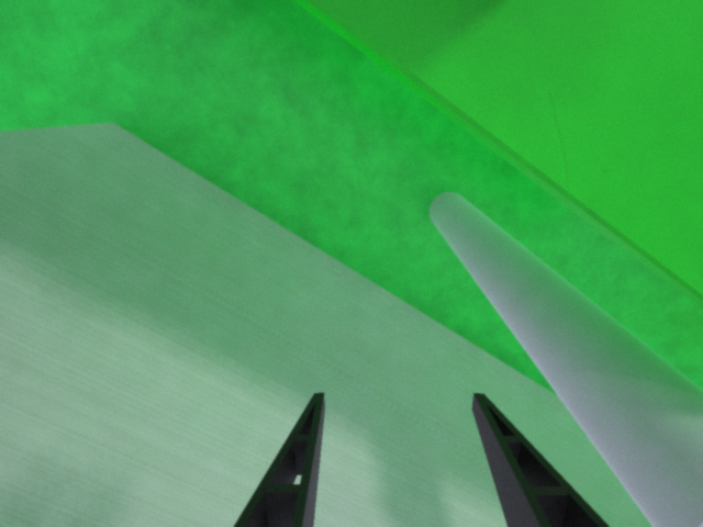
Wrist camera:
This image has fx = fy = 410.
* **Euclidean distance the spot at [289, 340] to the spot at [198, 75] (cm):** 61.9
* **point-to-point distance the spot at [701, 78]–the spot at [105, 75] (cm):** 100.8
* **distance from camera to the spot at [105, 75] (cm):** 85.6
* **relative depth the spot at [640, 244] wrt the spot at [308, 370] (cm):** -37.6
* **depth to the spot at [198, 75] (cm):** 85.7
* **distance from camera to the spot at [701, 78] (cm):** 16.0
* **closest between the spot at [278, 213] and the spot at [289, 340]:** spot at [289, 340]
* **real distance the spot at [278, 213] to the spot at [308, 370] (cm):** 49.9
